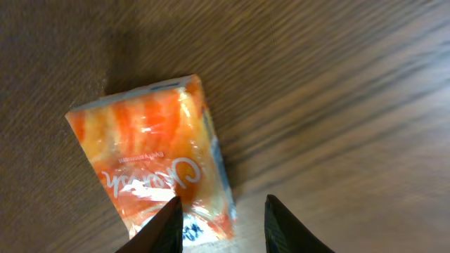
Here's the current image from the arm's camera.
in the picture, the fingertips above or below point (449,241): above
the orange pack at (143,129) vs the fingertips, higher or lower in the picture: higher
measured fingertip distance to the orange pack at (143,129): 5 centimeters
